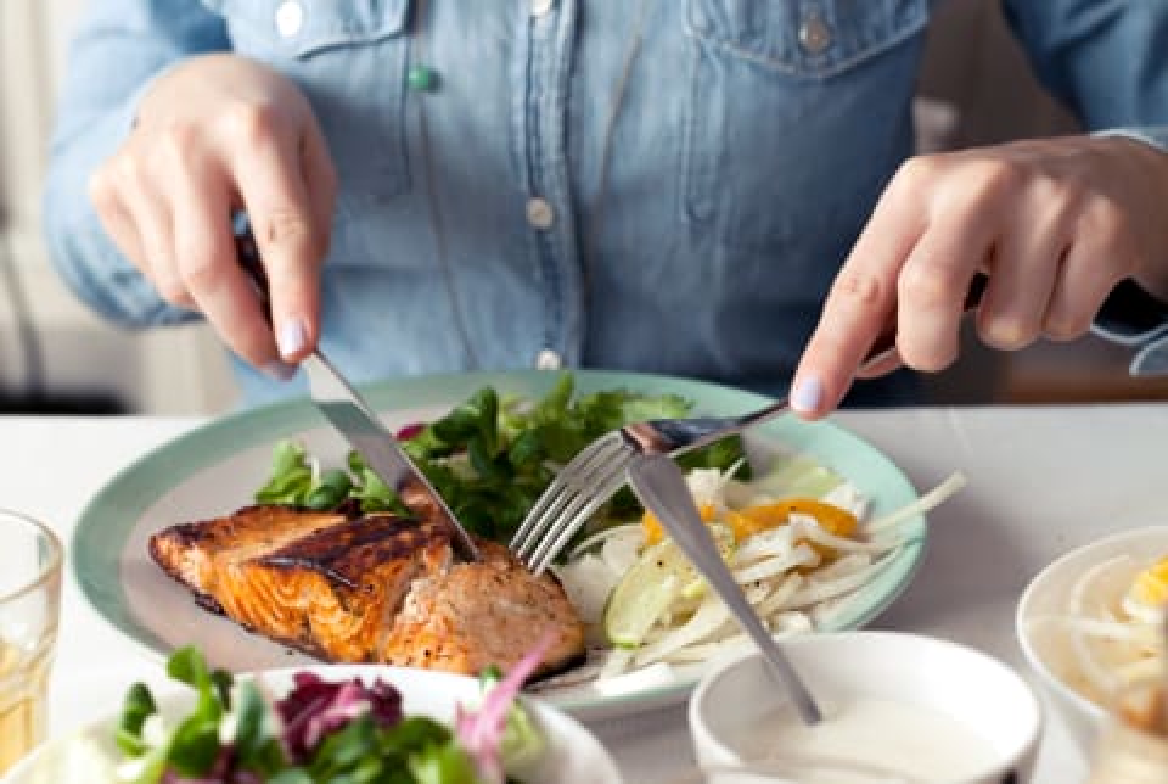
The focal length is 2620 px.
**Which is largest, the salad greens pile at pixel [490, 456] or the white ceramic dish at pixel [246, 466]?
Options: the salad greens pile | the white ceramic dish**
the white ceramic dish

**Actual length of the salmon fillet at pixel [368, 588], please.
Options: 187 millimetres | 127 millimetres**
127 millimetres

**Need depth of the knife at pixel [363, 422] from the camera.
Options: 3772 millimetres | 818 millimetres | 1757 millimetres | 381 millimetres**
818 millimetres

